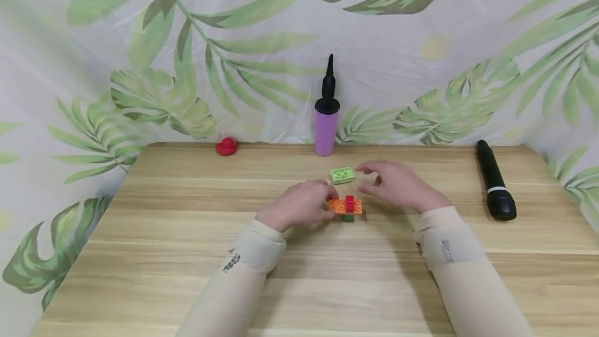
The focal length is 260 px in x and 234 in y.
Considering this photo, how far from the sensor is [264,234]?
0.38 m

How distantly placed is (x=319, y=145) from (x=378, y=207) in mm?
206

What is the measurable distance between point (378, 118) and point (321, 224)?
11.29 inches

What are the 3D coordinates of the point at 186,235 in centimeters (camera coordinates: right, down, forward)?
(-22.6, 15.0, 52.9)

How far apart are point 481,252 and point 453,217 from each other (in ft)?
0.21

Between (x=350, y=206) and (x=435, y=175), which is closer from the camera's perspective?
(x=350, y=206)

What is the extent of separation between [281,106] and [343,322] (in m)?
0.46

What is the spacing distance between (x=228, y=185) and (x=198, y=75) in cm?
25.7

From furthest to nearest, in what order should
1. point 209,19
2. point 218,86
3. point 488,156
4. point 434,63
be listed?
1. point 488,156
2. point 218,86
3. point 434,63
4. point 209,19

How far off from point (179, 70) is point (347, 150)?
414 millimetres

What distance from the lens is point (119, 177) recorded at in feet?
2.05

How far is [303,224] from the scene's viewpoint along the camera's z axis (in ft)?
1.38

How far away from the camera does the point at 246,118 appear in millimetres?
577

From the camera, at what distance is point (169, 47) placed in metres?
0.39

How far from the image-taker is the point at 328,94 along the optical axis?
1.621 ft

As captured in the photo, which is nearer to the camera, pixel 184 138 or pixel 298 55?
pixel 298 55

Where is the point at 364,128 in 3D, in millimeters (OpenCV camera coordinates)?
(155, -105, 607)

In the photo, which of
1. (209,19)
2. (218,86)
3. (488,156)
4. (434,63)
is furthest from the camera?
(488,156)

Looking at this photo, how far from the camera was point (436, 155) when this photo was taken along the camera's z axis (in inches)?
25.27

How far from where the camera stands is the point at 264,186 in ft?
1.90

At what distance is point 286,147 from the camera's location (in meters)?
0.68

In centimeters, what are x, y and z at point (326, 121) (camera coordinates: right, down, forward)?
(5.9, -11.3, 55.1)

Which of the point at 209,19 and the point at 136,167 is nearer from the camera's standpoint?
the point at 209,19
